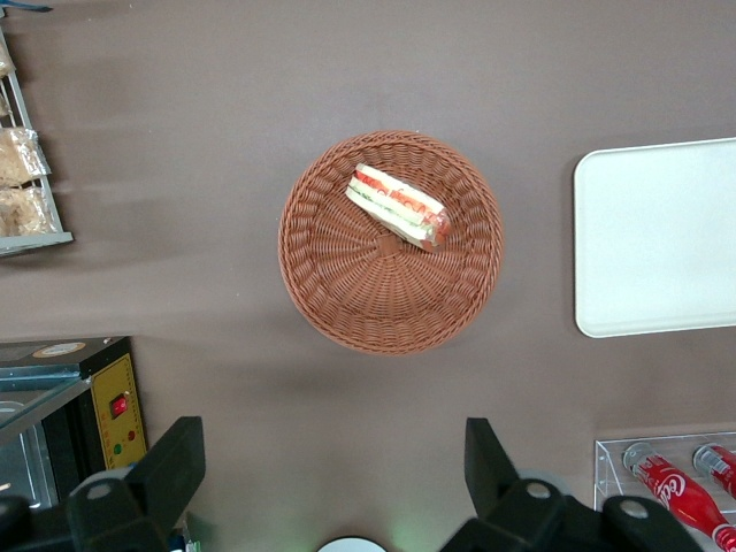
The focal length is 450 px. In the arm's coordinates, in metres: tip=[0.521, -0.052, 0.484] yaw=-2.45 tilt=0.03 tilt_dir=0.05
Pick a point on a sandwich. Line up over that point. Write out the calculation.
Sandwich: pixel (399, 207)
Going straight down, the gripper lands at: (367, 268)
Error right in the image ~ 0.040 m
Error up in the image ~ 0.083 m
Image right, in the arm's axes = (cos(yaw), sin(yaw)) = (cos(-2.45), sin(-2.45)) = (-0.770, -0.638)
Image up, in the arm's axes = (-sin(yaw), cos(yaw)) = (0.638, -0.770)
Move = error right * image right + error up * image up = 0.040 * (-0.770, -0.638) + 0.083 * (0.638, -0.770) = (0.022, -0.089) m
Target = tip + move = (0.521, -0.052) + (0.022, -0.089) = (0.543, -0.141) m
Length of the move = sqrt(0.022**2 + (-0.089)**2) = 0.092 m
Already lined up (within 0.02 m)? 0.092 >= 0.02, so no
